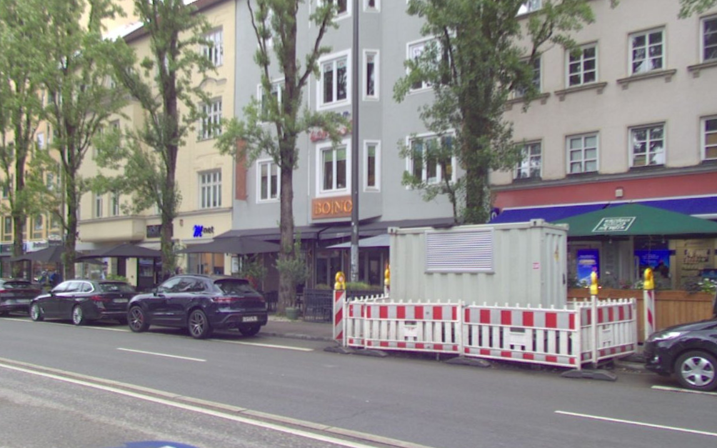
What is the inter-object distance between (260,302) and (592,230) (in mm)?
8035

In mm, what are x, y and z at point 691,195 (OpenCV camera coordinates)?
(9918, -789, 19713)

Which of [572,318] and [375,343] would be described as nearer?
[572,318]

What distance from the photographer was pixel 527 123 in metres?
22.9

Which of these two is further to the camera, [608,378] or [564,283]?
[564,283]

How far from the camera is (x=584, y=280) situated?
14575 millimetres

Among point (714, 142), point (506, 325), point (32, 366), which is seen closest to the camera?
point (32, 366)

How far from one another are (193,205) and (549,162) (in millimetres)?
19273

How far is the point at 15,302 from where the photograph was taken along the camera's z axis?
2262 centimetres

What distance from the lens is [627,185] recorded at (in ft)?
68.6

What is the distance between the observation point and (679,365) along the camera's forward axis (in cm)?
946

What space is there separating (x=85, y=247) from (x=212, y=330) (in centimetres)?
2900

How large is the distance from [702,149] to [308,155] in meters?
15.0

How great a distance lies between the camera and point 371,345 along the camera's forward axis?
41.2 ft

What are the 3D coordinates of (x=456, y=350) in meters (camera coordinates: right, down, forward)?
(1.76, 2.27, 11.51)

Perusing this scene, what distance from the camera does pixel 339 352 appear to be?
42.2 ft

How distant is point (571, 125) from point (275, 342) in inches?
505

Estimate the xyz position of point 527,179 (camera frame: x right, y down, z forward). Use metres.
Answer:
(6.52, -1.66, 25.16)

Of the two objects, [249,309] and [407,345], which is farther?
[249,309]

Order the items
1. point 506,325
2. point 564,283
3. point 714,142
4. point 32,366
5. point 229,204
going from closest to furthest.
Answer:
point 32,366, point 506,325, point 564,283, point 714,142, point 229,204

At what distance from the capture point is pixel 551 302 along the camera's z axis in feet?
36.7

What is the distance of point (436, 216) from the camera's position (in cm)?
2481

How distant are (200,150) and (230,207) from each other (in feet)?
13.2
